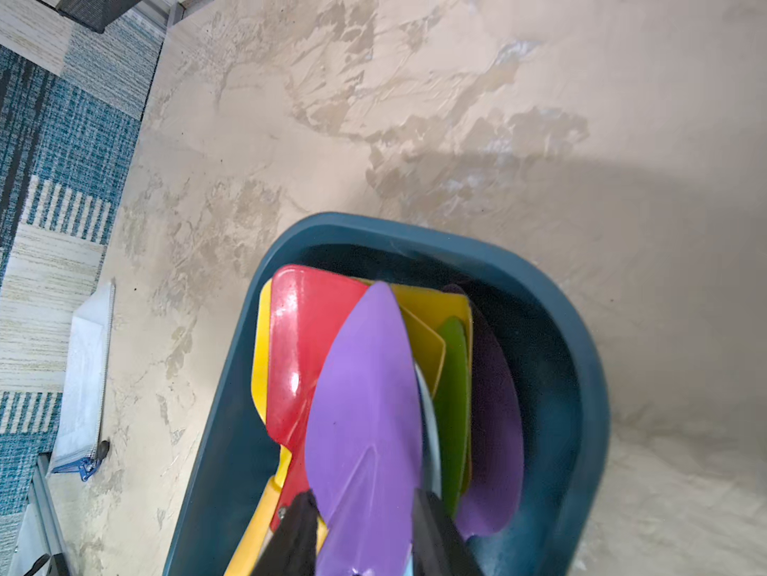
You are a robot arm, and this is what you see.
Operator: the purple shovel seen at <358, 551> less than 0.9 in from the end effector fingertips
Robot: no
